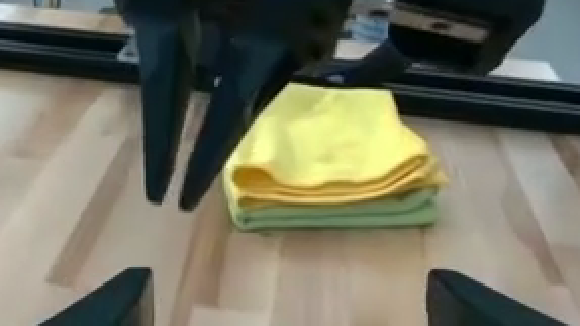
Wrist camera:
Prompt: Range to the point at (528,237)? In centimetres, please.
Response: 45.4 cm

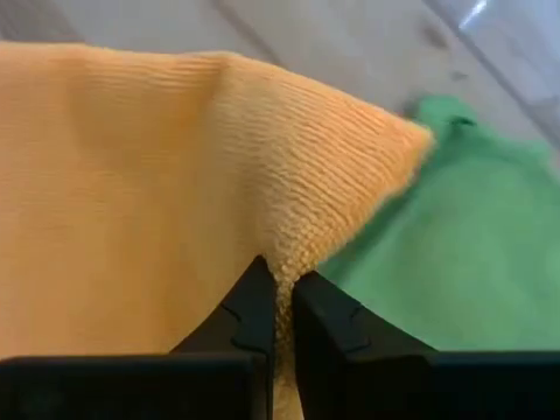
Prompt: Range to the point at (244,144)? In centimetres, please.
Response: 11.5 cm

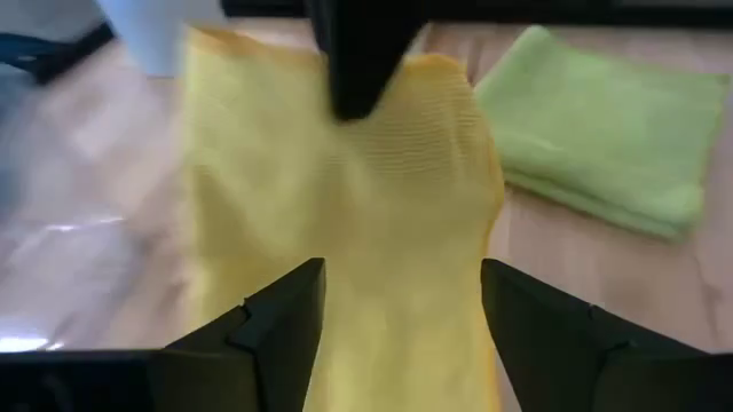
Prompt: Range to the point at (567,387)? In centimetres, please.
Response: 6.7 cm

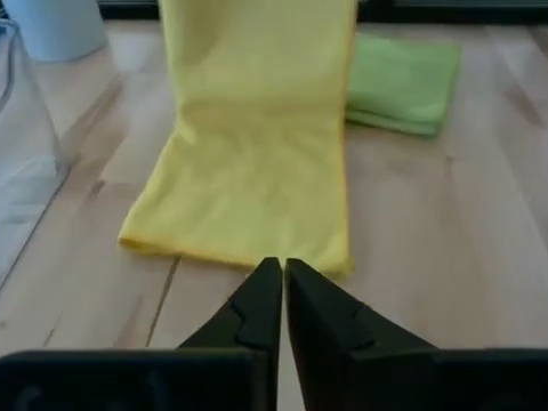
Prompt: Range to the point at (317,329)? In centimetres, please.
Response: 7.1 cm

